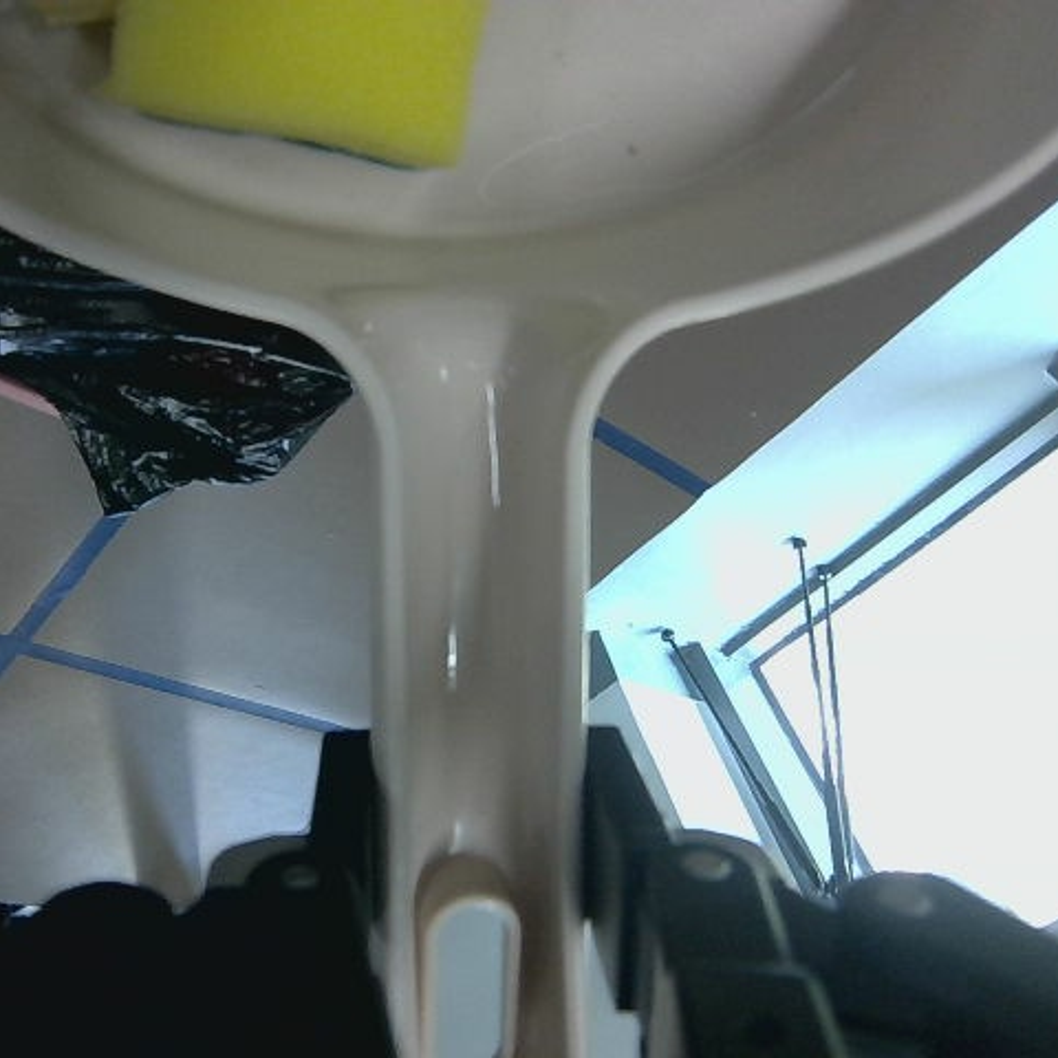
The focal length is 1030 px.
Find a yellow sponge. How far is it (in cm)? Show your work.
Position in the image: (300, 65)
Edges: (106, 84), (470, 84)
Apparent size = 470 - 106 = 364 px
True size ≈ 6.2 cm
Depth = focal length × true size / apparent size = 1030 × 6.2 / 364 = 17.5 cm
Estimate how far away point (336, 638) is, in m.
0.524
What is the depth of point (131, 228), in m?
0.165
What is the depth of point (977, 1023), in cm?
9.4
